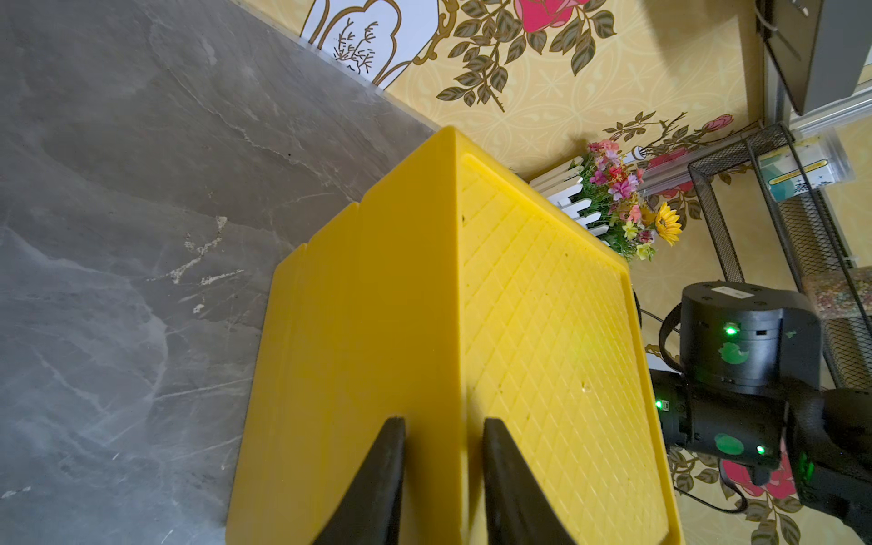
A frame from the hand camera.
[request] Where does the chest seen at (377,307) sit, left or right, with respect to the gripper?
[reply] Left
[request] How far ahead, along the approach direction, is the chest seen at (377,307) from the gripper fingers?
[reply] About 37 mm
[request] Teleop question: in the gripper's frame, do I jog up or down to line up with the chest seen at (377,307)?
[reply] Up
